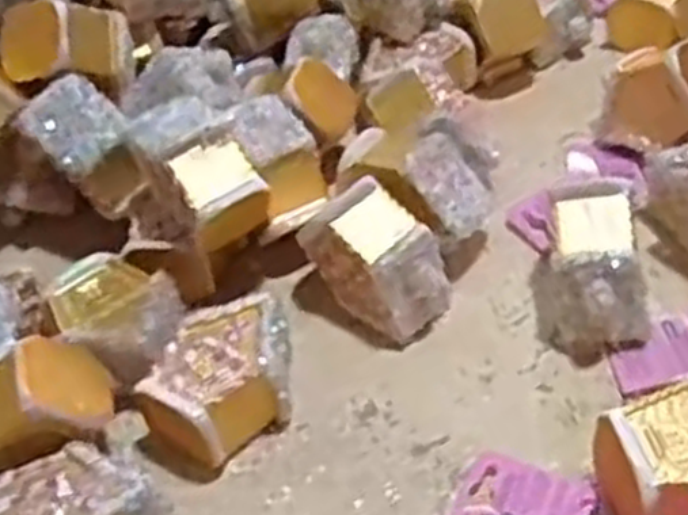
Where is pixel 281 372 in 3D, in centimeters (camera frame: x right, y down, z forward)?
(-3.1, 5.7, 54.3)

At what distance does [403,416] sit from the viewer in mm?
551

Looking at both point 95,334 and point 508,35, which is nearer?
point 95,334

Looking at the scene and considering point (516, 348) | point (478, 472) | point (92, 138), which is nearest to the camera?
point (478, 472)

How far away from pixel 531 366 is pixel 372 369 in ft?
0.279

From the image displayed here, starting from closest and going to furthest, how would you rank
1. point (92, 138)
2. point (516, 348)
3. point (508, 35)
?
point (516, 348) → point (92, 138) → point (508, 35)

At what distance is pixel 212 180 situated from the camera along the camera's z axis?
57.2 centimetres

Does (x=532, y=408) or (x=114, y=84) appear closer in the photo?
(x=532, y=408)

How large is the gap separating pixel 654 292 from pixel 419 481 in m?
0.173

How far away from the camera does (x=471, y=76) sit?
72.2 cm

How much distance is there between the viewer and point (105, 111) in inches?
24.81

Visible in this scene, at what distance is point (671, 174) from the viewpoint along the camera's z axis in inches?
22.95

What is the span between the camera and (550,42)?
2.386 ft

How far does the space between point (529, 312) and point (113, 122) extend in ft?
0.878

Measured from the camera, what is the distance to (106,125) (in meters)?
0.632

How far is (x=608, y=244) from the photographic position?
0.536 metres

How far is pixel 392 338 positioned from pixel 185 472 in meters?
0.127

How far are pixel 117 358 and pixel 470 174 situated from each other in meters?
0.221

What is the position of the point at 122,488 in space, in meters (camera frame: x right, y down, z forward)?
(-0.097, 0.102, 0.489)

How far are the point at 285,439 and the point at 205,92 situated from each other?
8.08 inches

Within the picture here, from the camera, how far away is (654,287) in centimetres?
58.6

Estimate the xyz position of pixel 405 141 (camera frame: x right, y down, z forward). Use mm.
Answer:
(36, -68, 612)
